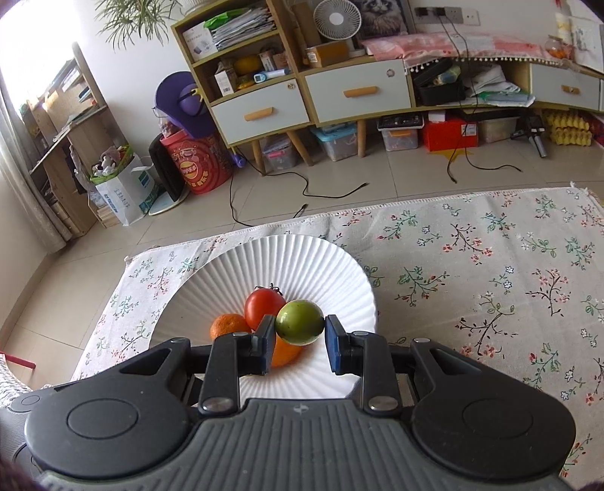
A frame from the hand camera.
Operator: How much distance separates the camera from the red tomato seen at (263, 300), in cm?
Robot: 23.1 cm
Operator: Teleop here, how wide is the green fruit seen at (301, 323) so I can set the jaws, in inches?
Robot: 0.9 in
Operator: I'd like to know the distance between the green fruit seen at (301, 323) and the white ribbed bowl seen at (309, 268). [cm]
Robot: 13.2 cm
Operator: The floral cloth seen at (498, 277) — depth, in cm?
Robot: 21.6 cm
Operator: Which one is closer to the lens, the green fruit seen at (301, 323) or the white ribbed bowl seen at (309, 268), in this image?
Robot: The green fruit
